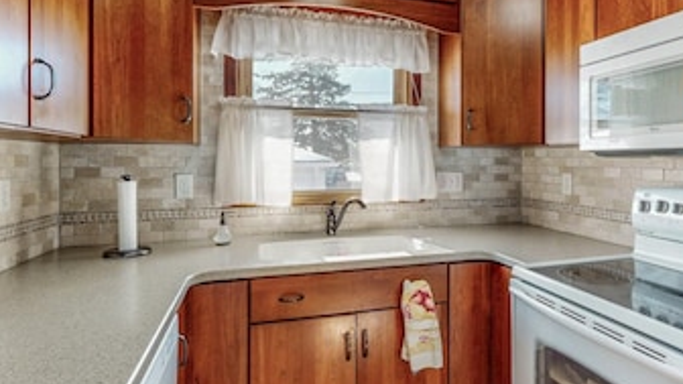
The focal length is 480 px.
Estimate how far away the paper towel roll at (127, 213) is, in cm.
188.6
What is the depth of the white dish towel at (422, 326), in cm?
187.4
